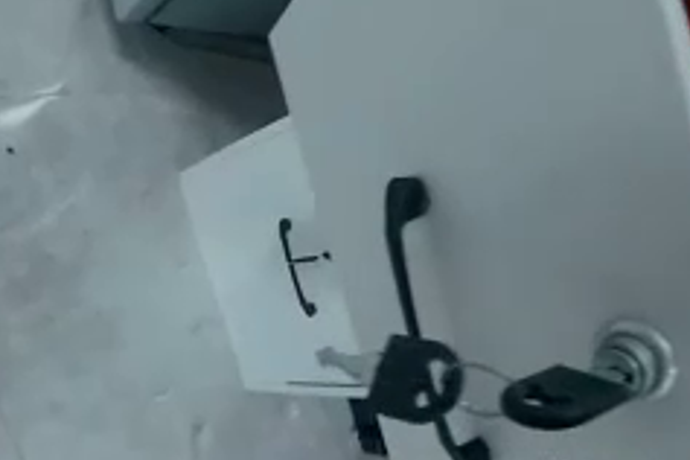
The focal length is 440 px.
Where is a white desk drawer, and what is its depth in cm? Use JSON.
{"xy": [248, 196], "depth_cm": 56.8}
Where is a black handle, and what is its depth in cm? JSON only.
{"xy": [292, 260], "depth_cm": 54.2}
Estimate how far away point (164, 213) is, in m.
0.612
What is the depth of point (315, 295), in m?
0.548
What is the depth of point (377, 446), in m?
0.835
